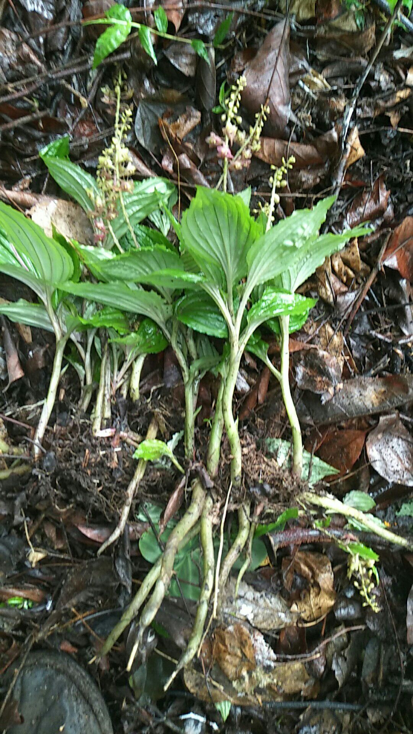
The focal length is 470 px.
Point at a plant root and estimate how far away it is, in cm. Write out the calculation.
Pixel: (204, 591)
Edge pixels: (167, 689), (211, 498)
Size in the image = √((211 − 167)² + (689 − 498)²) = 196 px
Actual size ≈ 12.9 cm
Distance = focal length × actual size / size in the image = 470 × 12.9 / 196 = 30.9 cm
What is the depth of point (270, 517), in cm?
33.7
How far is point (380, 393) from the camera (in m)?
0.352
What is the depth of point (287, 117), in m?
0.370
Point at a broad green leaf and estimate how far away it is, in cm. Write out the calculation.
Pixel: (122, 299)
Edge pixels: (59, 285), (171, 313)
Size in the image = √((171 − 59)² + (313 − 285)²) = 115 px
Actual size ≈ 7.8 cm
Distance = focal length × actual size / size in the image = 470 × 7.8 / 115 = 31.9 cm
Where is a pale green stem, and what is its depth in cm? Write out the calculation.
Pixel: (290, 398)
Edge pixels: (281, 316), (298, 476)
Size in the image = √((298 − 281)² + (476 − 316)²) = 161 px
Actual size ≈ 11.5 cm
Distance = focal length × actual size / size in the image = 470 × 11.5 / 161 = 33.6 cm
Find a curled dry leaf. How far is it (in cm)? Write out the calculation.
Pixel: (247, 671)
Edge pixels: (187, 666), (317, 684)
Size in the image = √((317 − 187)² + (684 − 666)²) = 131 px
Actual size ≈ 9.3 cm
Distance = focal length × actual size / size in the image = 470 × 9.3 / 131 = 33.4 cm
